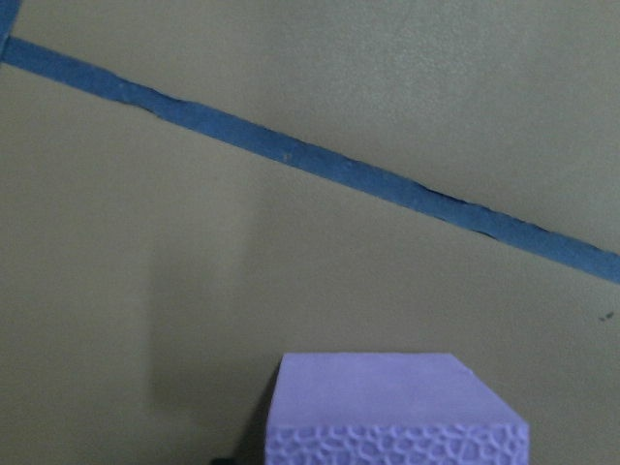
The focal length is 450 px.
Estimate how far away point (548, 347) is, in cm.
16.3
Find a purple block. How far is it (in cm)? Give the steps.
Pixel: (364, 409)
Endpoints: (270, 408), (511, 408)
Apparent span = 511 - 270 = 241 px
Physical span ~ 6.2 cm
Depth = focal length * physical span / apparent span = 450 * 6.2 / 241 = 11.6 cm
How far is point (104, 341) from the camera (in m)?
0.162
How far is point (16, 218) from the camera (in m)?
0.161
